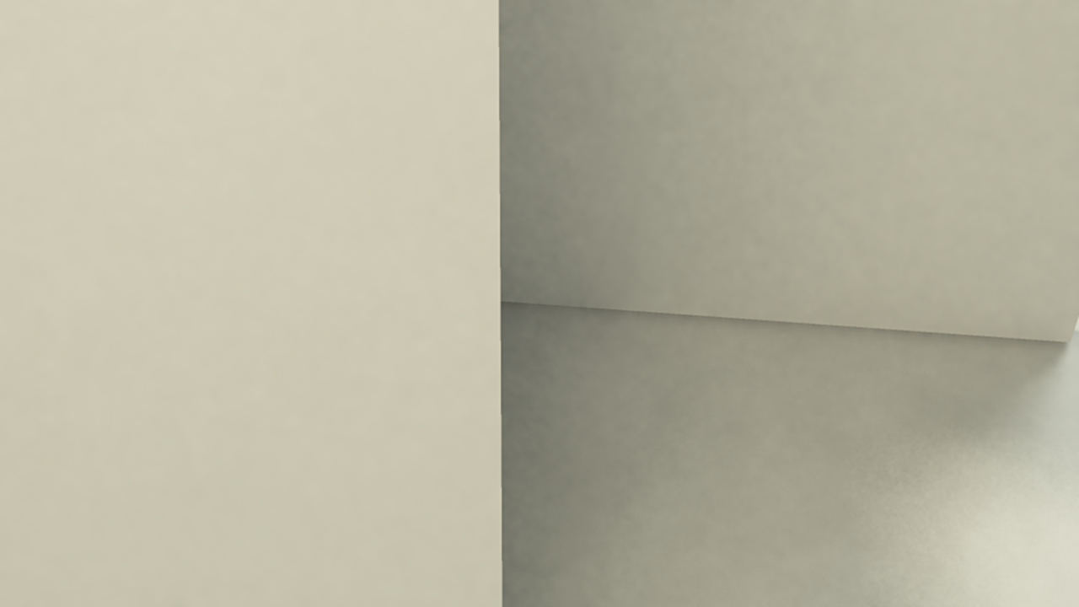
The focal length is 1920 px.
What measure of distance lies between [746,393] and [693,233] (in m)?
0.091

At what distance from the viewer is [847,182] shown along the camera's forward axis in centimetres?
98.2

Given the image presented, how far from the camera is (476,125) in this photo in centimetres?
53.6

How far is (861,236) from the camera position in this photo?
1009mm

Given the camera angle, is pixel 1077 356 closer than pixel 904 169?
No

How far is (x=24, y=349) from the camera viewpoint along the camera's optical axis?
59.4cm

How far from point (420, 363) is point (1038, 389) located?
525 millimetres

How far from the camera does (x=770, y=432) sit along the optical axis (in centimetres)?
101.0

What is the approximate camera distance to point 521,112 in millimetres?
968

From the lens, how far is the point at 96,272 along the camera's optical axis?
57.1cm

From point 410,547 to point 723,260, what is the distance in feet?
1.304

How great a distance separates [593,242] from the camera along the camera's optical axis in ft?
3.378

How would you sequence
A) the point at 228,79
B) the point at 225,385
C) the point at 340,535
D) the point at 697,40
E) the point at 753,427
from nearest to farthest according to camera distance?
the point at 228,79
the point at 225,385
the point at 340,535
the point at 697,40
the point at 753,427

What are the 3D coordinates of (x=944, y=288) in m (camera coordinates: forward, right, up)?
(1.031, 0.218, 0.008)

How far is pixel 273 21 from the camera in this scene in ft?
1.661

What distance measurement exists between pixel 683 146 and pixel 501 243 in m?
0.122

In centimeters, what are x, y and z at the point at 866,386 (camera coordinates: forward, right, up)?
(103.3, 17.7, -4.5)

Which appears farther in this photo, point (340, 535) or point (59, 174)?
point (340, 535)

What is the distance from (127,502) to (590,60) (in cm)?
38.1

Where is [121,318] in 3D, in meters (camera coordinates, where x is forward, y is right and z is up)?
(0.586, -0.128, -0.005)

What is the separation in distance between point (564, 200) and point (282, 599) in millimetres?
367

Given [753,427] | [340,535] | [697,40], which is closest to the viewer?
[340,535]

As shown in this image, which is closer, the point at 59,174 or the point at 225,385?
the point at 59,174
